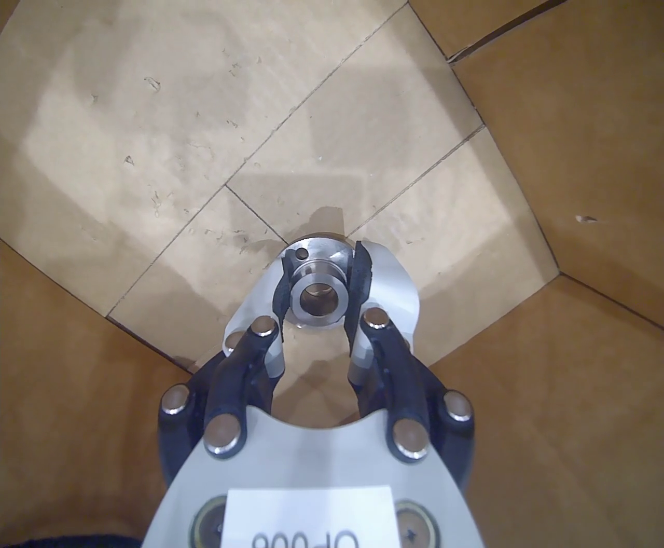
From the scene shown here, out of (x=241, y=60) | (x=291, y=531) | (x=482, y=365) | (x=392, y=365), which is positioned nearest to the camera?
(x=291, y=531)

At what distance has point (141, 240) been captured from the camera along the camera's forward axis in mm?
123

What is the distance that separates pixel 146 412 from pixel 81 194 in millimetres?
114

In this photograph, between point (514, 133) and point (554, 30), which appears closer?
point (554, 30)

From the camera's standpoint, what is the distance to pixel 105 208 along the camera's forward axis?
4.55 inches

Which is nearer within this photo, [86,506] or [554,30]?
[554,30]

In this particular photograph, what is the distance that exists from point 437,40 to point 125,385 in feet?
0.715

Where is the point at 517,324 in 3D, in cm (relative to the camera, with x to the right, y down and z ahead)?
(11.9, 3.7, 14.6)

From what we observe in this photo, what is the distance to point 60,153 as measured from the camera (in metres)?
0.104

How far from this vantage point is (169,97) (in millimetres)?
99

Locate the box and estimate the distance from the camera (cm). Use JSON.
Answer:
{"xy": [156, 129], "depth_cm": 10.4}

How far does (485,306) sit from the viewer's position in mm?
152

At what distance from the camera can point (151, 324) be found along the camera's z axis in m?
0.144

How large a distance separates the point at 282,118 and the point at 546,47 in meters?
0.093

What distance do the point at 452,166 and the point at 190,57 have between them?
0.123 metres

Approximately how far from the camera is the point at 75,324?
0.124 m

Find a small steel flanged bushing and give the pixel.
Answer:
[317,297]

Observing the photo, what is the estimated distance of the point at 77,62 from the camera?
0.090 meters

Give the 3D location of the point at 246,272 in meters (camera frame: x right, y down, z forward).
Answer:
(-0.041, 0.004, 0.134)
